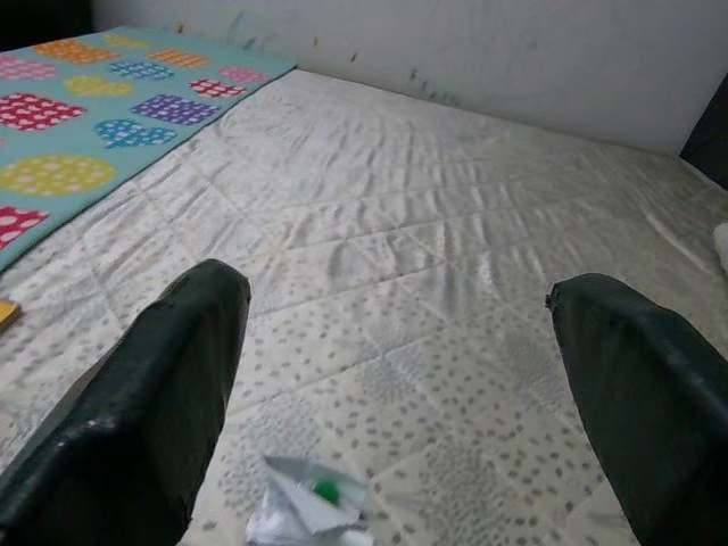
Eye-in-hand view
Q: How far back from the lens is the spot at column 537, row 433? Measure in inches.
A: 16.3
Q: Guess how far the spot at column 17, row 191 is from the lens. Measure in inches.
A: 23.1
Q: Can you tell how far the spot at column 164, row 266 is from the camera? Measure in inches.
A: 20.3
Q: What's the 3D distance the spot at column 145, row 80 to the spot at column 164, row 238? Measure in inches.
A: 25.2
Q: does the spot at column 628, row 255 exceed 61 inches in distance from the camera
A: No.
